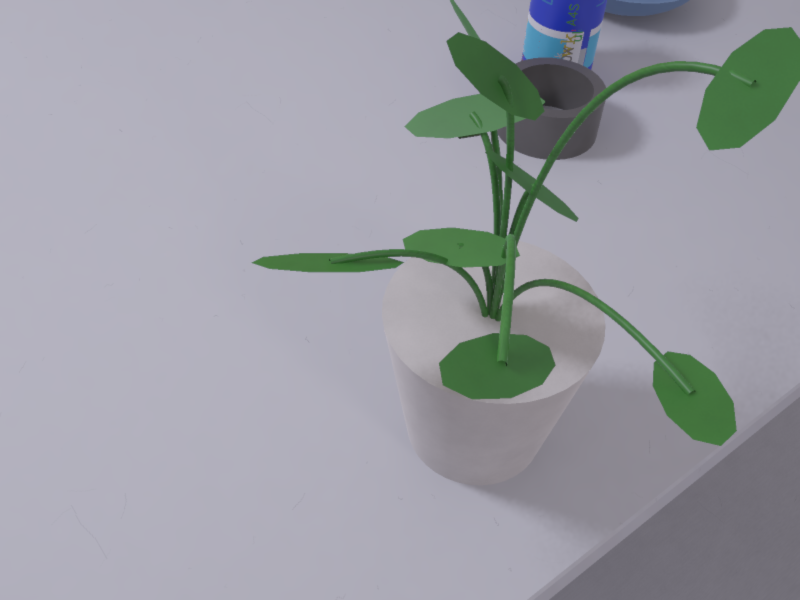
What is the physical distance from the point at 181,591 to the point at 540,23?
0.618m

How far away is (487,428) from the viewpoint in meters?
0.506

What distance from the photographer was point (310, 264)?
1.422ft

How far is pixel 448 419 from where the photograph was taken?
1.672 feet

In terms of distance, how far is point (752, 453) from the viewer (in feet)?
4.324

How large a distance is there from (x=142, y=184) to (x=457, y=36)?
466mm

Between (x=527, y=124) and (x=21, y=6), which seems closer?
(x=527, y=124)

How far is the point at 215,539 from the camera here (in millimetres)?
549

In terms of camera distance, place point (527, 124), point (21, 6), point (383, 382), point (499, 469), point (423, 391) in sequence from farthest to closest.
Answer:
1. point (21, 6)
2. point (527, 124)
3. point (383, 382)
4. point (499, 469)
5. point (423, 391)

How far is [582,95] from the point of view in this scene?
847 mm

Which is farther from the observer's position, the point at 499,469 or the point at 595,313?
the point at 499,469

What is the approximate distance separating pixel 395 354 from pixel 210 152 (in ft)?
1.284

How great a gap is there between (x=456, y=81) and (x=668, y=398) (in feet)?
1.988

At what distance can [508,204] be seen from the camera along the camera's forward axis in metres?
0.459

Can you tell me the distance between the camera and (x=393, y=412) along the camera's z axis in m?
0.619

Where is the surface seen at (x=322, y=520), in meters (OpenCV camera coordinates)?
(-0.050, 0.142, 0.560)

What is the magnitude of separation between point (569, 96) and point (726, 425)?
0.584m

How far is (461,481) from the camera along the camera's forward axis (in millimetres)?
580

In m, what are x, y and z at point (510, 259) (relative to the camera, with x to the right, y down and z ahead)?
(0.046, -0.017, 0.357)

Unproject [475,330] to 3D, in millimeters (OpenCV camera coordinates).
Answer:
(45, 18, 514)

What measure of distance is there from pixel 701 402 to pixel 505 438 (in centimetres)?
18.0

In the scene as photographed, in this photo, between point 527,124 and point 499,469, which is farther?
point 527,124

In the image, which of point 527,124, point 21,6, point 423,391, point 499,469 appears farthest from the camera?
point 21,6
